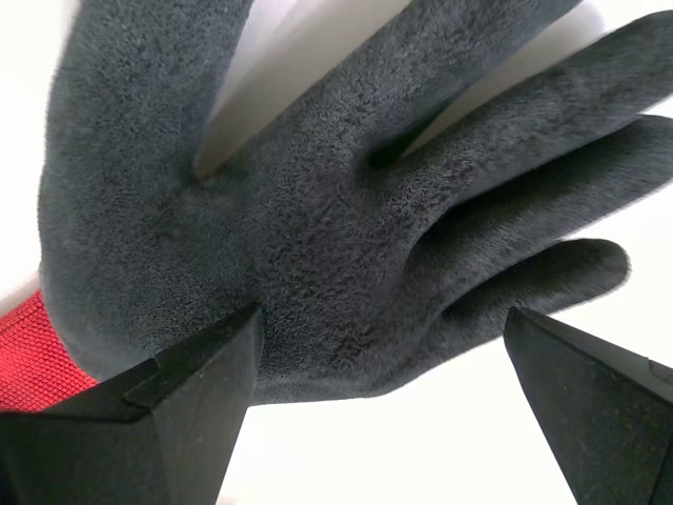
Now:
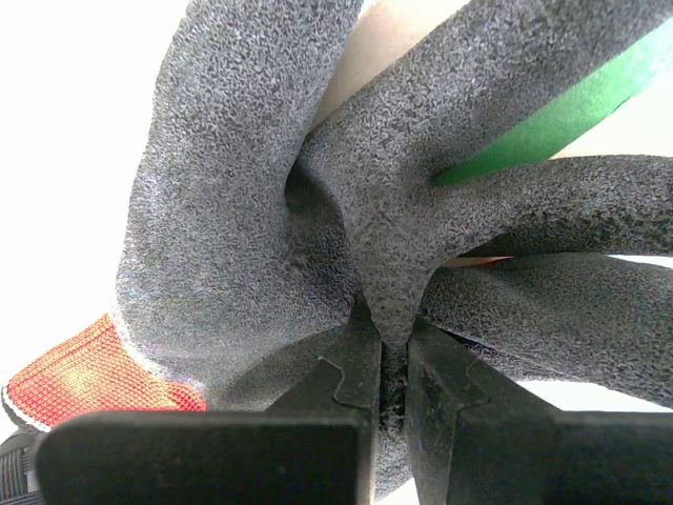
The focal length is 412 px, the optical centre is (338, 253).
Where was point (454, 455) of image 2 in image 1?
on the gripper
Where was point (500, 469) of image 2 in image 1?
on the gripper
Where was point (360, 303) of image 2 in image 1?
moved
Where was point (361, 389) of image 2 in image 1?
on the gripper
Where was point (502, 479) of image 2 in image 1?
on the gripper
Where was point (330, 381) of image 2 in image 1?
on the gripper
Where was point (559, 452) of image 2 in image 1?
on the gripper
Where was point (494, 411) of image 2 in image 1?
on the gripper
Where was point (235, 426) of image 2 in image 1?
on the gripper
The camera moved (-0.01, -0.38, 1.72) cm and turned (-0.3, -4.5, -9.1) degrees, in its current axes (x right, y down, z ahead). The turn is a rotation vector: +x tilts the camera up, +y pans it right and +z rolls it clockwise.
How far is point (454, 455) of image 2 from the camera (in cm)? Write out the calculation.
Same point in image 1: it moves with the camera, so can't triangulate
Estimated depth ≈ 5.8 cm
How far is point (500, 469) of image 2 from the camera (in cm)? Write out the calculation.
Same point in image 1: it moves with the camera, so can't triangulate
Estimated depth ≈ 4.5 cm
